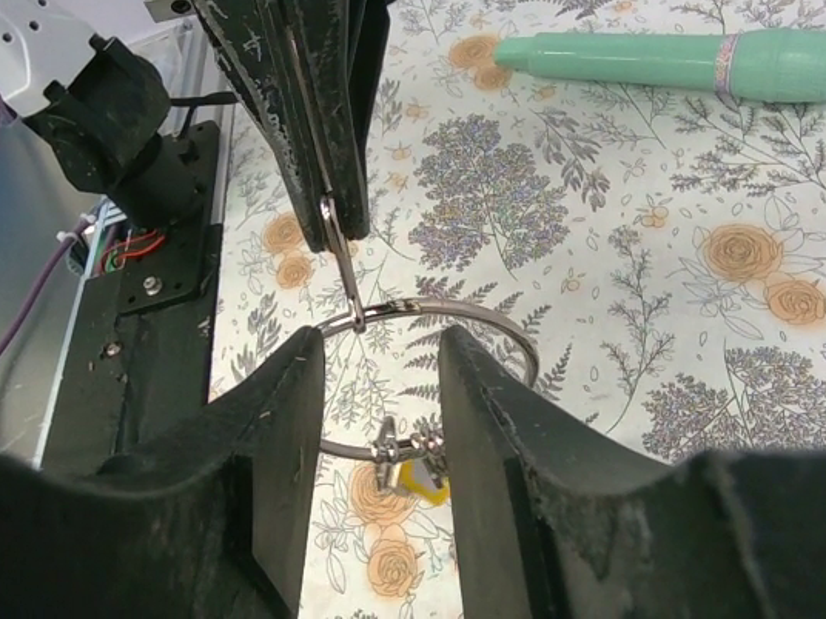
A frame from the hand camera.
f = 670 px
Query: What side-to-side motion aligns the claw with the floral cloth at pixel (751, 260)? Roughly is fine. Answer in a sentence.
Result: With respect to the gripper tips, the lateral displacement of the floral cloth is 20 cm right.
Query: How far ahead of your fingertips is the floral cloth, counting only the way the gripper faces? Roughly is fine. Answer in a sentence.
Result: Projected onto the approach axis, the distance from the fingertips to the floral cloth comes to 15 cm.
